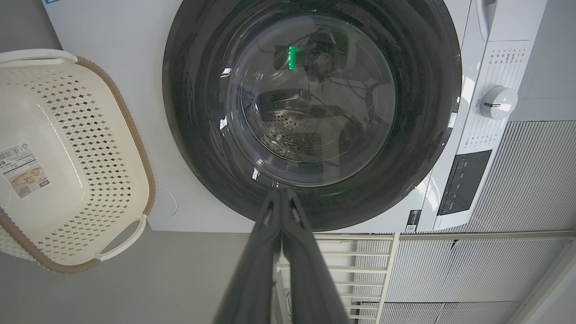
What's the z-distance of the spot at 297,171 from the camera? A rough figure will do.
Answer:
43 cm.
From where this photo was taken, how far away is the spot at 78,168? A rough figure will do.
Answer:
40 cm.
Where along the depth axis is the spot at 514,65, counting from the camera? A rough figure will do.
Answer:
31 cm.
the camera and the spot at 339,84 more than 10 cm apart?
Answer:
Yes.
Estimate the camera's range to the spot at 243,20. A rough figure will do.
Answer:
31 cm.
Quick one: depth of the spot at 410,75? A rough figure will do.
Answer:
31 cm.
